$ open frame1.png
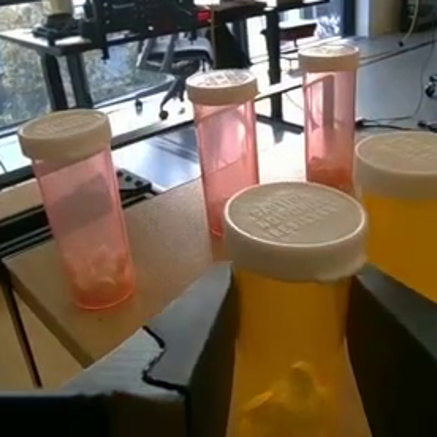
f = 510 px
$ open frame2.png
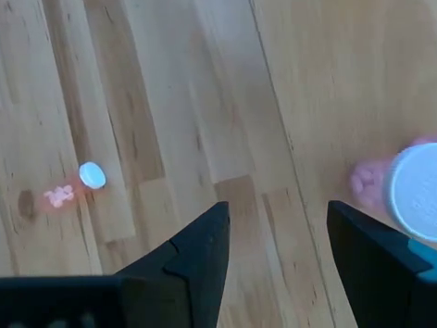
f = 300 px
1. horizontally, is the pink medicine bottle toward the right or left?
left
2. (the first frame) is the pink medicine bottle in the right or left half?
right
